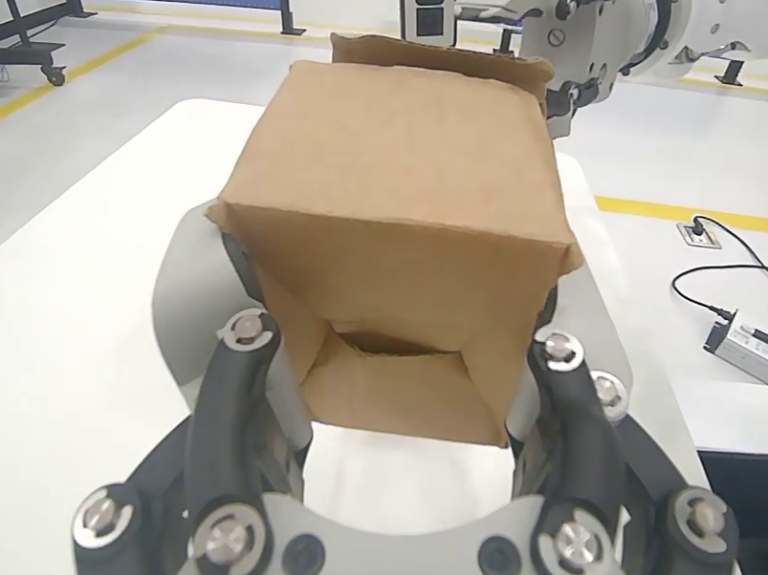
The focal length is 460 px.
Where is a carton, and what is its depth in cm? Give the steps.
Position in the image: (392, 205)
Edge pixels: (210, 208), (580, 264)
Size in the image = √((580 - 210)² + (264 - 208)²) = 374 px
True size ≈ 8.3 cm
Depth = focal length × true size / size in the image = 460 × 8.3 / 374 = 10.2 cm
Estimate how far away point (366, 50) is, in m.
0.136
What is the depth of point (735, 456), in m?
0.572
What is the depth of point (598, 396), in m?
0.083
